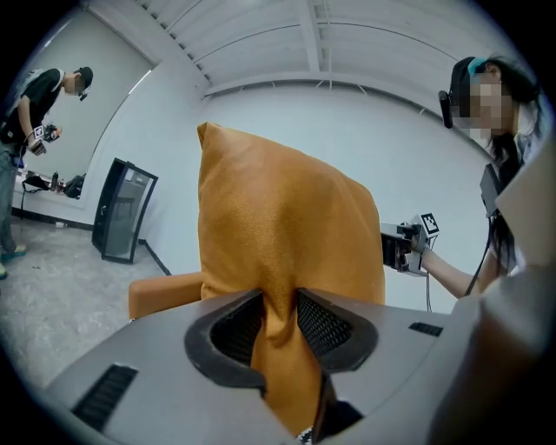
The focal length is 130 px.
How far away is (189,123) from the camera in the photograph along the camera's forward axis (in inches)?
65.82

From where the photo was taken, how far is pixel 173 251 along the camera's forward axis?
1241 millimetres

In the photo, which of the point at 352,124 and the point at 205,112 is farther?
the point at 205,112

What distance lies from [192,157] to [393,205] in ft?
7.10

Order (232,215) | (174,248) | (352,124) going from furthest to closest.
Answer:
1. (174,248)
2. (352,124)
3. (232,215)

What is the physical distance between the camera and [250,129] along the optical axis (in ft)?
3.98

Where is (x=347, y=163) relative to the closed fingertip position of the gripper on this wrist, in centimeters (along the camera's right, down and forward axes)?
(51.8, -50.6, 77.0)

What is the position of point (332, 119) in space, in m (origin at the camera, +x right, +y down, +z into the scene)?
(0.501, -0.957, 0.970)

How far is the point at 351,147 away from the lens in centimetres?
88.8

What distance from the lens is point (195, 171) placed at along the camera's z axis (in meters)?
1.34

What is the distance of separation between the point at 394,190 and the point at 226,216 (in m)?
1.12

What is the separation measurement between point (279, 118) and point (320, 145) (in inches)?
22.53

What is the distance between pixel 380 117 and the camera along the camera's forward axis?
835 mm

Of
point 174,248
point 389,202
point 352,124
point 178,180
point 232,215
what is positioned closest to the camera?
point 232,215

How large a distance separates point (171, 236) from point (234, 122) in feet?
5.09

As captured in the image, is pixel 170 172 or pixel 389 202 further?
pixel 170 172

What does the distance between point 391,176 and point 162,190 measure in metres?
2.65

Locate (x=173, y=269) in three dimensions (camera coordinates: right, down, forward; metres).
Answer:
(-1.180, 0.528, 1.205)

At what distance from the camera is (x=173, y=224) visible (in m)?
1.31

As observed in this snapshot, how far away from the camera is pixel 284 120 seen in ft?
3.65

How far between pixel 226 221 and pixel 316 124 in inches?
52.41

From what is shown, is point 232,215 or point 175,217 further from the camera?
point 175,217

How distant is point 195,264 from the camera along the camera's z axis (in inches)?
43.76

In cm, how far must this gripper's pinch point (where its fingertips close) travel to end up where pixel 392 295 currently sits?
100.8

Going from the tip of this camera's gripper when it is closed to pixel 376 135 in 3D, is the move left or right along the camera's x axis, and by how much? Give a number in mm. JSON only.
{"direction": "right", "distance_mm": 835}

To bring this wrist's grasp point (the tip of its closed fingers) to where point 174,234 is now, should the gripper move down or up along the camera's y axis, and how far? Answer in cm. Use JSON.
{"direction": "down", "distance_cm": 7.3}

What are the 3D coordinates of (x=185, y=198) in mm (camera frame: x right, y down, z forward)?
(-1057, -283, 1308)
